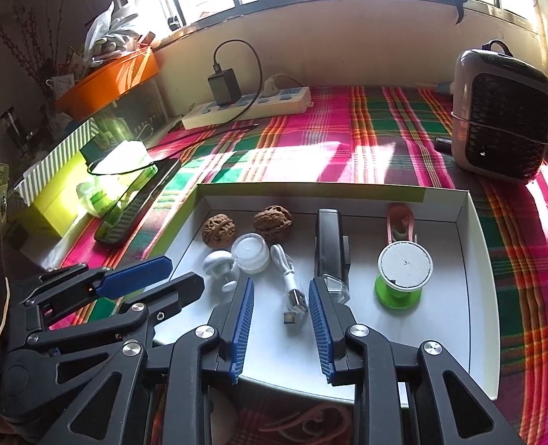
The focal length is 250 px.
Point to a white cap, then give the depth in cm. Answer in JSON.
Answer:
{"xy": [402, 273], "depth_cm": 12.3}

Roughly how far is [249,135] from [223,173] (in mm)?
98

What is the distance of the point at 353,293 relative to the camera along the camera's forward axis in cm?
15.6

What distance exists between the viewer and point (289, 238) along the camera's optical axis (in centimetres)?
20.1

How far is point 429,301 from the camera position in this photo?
0.135m

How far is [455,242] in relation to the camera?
0.155 m

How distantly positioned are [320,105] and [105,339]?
42.4cm

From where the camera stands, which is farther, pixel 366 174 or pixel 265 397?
pixel 366 174

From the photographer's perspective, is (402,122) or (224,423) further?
(402,122)

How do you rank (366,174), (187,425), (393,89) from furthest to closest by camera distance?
1. (393,89)
2. (366,174)
3. (187,425)

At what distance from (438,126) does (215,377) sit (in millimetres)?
377

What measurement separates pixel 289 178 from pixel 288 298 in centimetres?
14.3

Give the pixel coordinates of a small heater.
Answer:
[501,110]

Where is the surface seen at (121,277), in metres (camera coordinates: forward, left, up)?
(0.136, 0.100, -0.036)

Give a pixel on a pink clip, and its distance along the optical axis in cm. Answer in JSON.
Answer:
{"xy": [400, 224], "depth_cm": 16.4}

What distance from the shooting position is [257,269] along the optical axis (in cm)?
18.3

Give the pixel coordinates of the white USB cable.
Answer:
[290, 273]

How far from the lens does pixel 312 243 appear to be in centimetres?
19.2

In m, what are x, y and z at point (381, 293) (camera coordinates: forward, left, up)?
(0.146, -0.070, -0.046)

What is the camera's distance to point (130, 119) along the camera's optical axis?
0.450 m

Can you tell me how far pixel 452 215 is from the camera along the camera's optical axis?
0.530 ft
